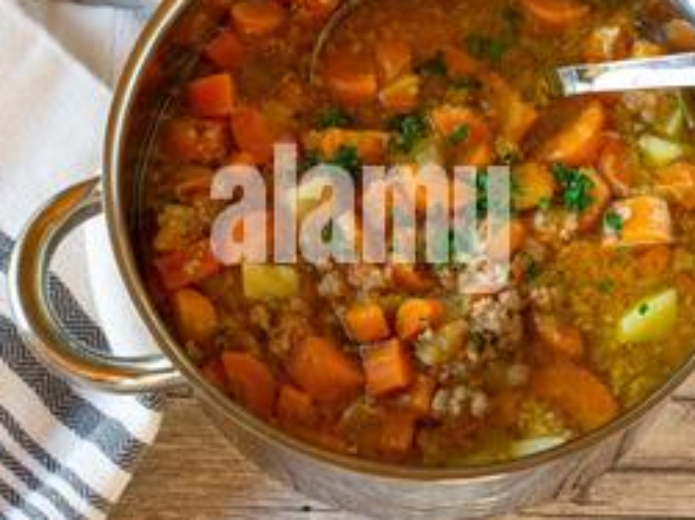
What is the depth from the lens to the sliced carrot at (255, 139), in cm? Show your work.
Edges: (243, 106), (263, 164)
Actual span parallel to the image plane ≈ 2.3 cm
Span in pixels = √((263 - 243)² + (164 - 106)²) = 61 px
Focal length ≈ 1830 px
Depth = focal length × actual span / span in pixels = 1830 × 2.3 / 61 = 69.0 cm
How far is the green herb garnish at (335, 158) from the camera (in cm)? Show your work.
Edges: (307, 149), (363, 163)
Actual span parallel to the image plane ≈ 2.1 cm
Span in pixels = √((363 - 307)² + (163 - 149)²) = 58 px
Depth = focal length × actual span / span in pixels = 1830 × 2.1 / 58 = 66.3 cm
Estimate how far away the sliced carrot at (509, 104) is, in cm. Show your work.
Edges: (490, 71), (513, 146)
Actual span parallel to the image plane ≈ 2.9 cm
Span in pixels = √((513 - 490)² + (146 - 71)²) = 78 px
Depth = focal length × actual span / span in pixels = 1830 × 2.9 / 78 = 68.0 cm
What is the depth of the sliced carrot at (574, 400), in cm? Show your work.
Edges: (541, 366), (606, 423)
Actual span parallel to the image plane ≈ 3.1 cm
Span in pixels = √((606 - 541)² + (423 - 366)²) = 86 px
Depth = focal length × actual span / span in pixels = 1830 × 3.1 / 86 = 66.0 cm
